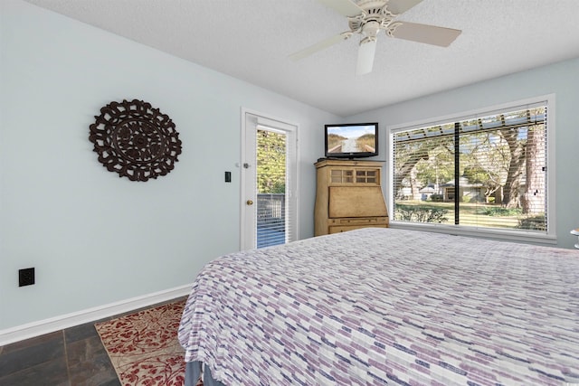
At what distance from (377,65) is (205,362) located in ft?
9.27

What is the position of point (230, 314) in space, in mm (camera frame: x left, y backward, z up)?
(231, -962, -473)

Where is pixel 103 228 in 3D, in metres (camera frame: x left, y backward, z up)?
(1.53, -2.03, -0.29)

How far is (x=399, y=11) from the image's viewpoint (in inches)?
57.0

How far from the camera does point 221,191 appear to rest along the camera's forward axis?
8.99 feet

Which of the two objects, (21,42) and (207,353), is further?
(21,42)

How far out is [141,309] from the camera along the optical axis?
7.02 feet

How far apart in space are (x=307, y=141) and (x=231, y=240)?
1.87m

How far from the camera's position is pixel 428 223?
3406 mm

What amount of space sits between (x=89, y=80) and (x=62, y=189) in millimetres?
882

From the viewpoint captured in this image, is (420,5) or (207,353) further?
(420,5)

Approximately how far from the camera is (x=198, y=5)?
68.9 inches

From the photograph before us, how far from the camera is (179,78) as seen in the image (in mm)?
2451

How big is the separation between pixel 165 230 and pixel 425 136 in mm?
3471

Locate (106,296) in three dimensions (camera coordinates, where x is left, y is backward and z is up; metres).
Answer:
(1.51, -2.04, -0.86)

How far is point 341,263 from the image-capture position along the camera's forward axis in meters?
1.14

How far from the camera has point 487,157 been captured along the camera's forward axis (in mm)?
2953

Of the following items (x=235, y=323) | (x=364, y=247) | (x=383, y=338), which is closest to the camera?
(x=383, y=338)

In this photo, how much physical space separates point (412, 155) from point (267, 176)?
2.13m

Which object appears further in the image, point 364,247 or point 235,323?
point 364,247

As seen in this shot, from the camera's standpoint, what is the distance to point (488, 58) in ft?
7.80

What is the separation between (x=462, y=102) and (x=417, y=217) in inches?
62.2

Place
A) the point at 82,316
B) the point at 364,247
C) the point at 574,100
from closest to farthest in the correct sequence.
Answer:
1. the point at 364,247
2. the point at 82,316
3. the point at 574,100
